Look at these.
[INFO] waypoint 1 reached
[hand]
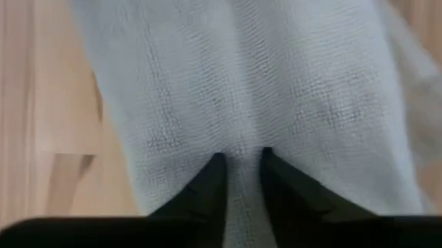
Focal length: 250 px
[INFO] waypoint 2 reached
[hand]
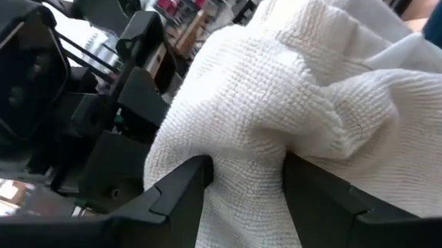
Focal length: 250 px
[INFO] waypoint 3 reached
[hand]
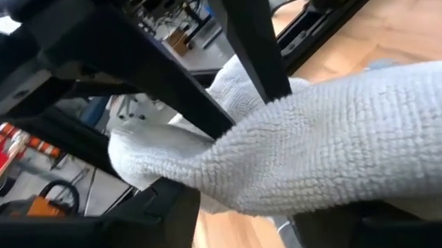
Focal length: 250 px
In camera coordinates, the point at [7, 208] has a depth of 203.7 cm.
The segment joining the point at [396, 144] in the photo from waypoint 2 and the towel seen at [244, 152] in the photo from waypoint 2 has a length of 7.5 cm.
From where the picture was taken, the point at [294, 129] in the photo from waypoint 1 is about 12.7 cm away.
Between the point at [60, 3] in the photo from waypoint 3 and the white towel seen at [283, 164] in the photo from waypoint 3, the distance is 7.9 cm.
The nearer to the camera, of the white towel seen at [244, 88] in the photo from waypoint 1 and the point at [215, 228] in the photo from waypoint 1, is the point at [215, 228] in the photo from waypoint 1.
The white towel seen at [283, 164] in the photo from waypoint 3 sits 7.3 cm from the camera.
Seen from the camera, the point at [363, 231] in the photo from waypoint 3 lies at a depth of 5.6 cm.
